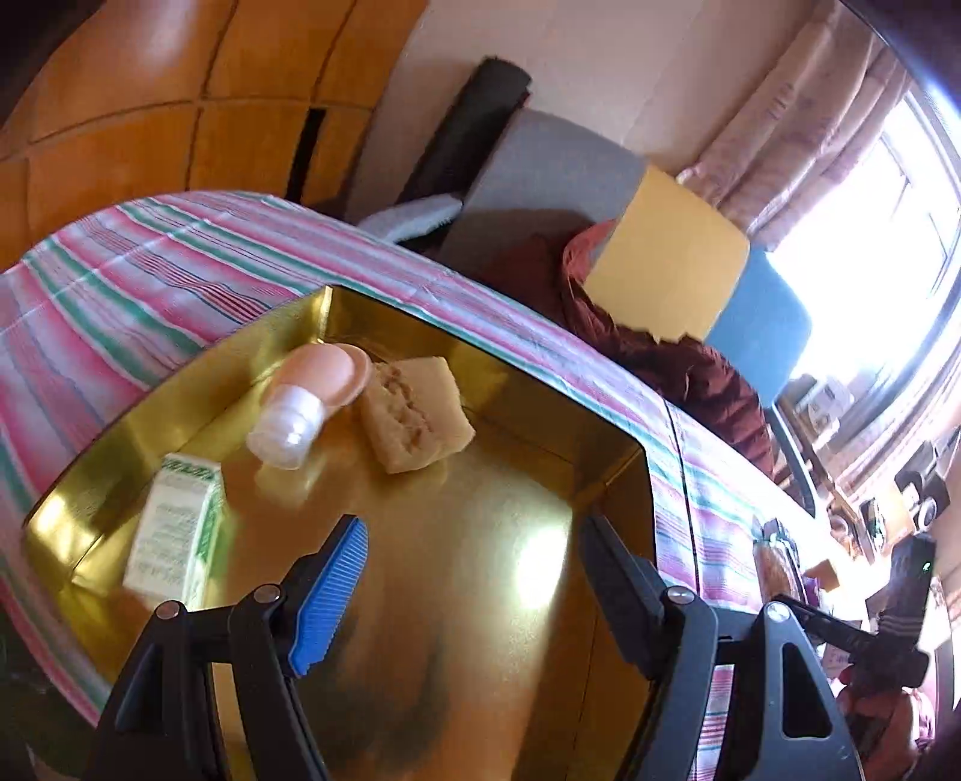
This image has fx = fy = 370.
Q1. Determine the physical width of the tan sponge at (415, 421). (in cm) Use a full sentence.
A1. The estimated width of the tan sponge at (415, 421) is 6.1 cm.

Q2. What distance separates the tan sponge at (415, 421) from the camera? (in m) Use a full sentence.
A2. The distance from the camera to the tan sponge at (415, 421) is 0.208 m.

